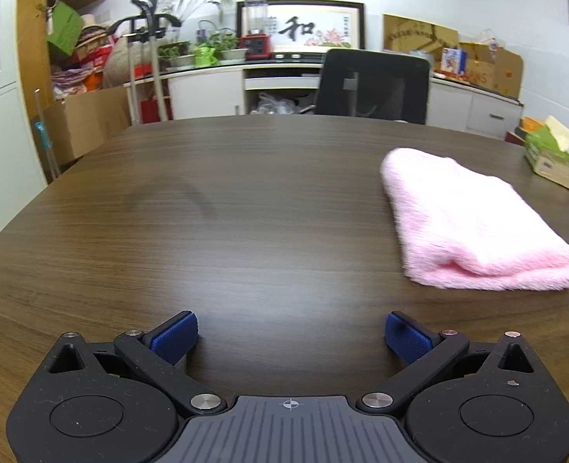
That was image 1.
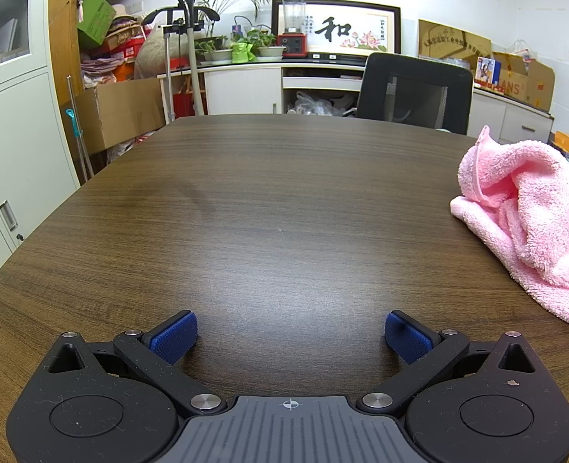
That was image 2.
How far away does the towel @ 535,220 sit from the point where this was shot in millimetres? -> 149 mm or so.
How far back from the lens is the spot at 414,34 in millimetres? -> Close to 1535 mm.
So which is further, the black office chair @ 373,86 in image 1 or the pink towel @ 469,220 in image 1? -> The black office chair is further.
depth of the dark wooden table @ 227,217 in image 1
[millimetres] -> It's 245 mm away.
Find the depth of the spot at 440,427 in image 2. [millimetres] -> Depth: 46 mm.
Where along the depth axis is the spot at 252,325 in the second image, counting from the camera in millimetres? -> Somewhere near 155 mm.
